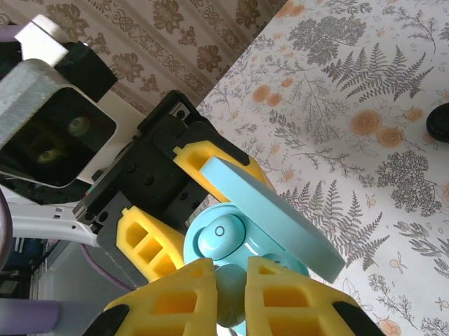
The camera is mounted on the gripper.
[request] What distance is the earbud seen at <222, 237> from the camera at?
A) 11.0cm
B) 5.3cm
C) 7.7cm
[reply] A
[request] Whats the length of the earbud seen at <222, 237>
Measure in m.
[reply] 0.022m.
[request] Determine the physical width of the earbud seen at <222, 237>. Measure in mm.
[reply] 15mm.
